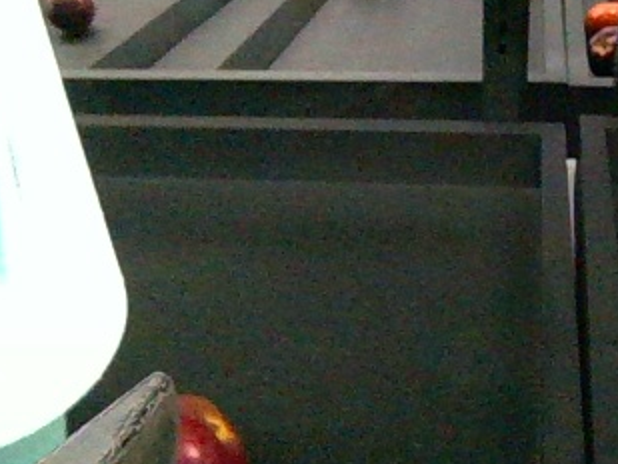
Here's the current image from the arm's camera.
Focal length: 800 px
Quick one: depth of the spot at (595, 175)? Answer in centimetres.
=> roughly 75.3 centimetres
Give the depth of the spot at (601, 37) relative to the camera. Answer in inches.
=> roughly 42.7 inches
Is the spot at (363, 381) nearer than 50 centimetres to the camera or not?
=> no
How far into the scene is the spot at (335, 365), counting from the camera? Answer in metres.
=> roughly 0.670 metres
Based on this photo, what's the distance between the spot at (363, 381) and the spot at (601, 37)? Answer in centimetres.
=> roughly 69.5 centimetres
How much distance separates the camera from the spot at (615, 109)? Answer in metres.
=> roughly 0.864 metres
